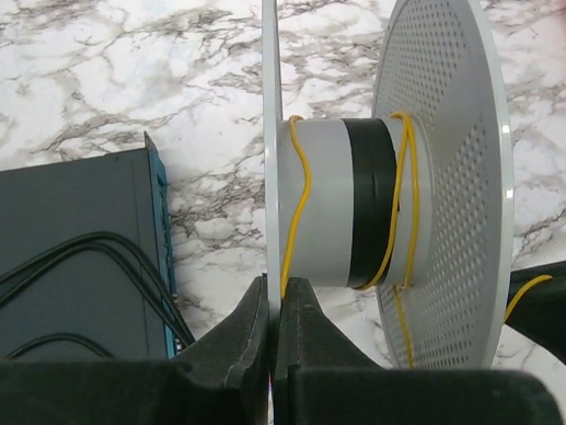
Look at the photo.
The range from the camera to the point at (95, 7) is 0.535 m.
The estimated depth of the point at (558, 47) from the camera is 0.507 m.
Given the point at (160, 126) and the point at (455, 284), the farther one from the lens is the point at (160, 126).
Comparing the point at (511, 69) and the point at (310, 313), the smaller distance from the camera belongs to the point at (310, 313).
